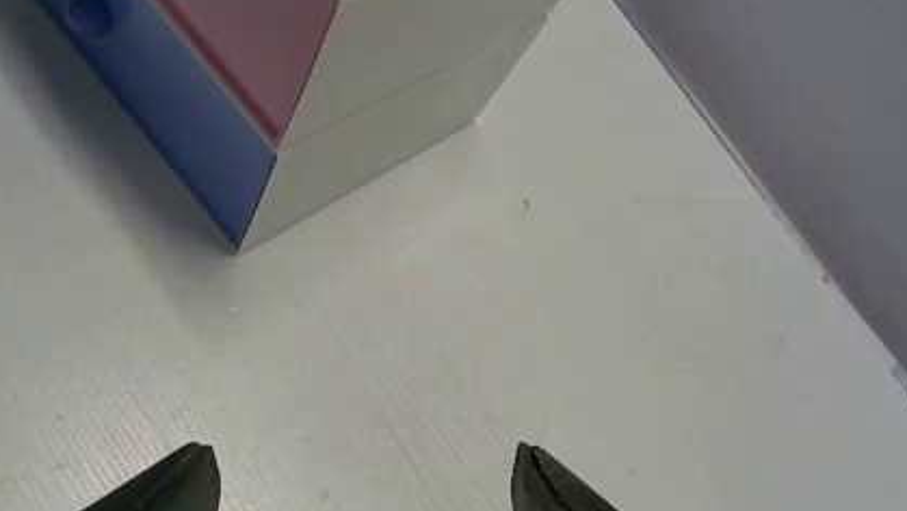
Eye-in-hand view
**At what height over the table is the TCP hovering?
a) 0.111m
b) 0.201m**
b

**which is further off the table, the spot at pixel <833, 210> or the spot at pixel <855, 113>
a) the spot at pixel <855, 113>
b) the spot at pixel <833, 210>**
a

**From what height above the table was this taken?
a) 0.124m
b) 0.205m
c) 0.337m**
c

